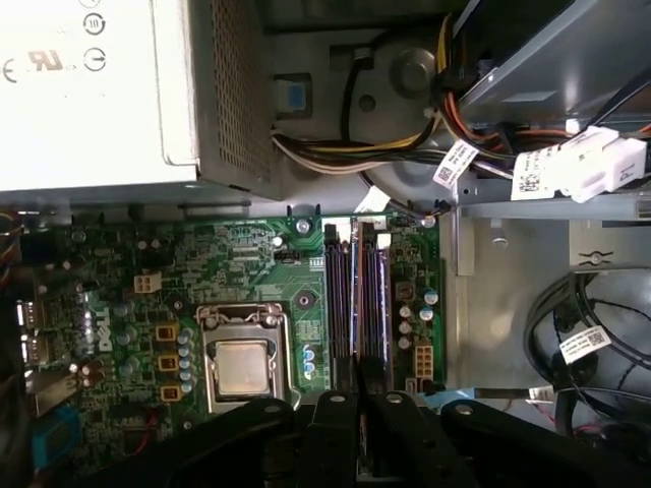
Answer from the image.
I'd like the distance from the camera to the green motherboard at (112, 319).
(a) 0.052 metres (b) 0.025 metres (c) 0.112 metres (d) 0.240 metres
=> d
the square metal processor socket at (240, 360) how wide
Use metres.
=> 0.031 metres
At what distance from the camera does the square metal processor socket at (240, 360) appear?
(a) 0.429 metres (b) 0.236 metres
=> b
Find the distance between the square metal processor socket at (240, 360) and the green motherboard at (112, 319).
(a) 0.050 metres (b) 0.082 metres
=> b
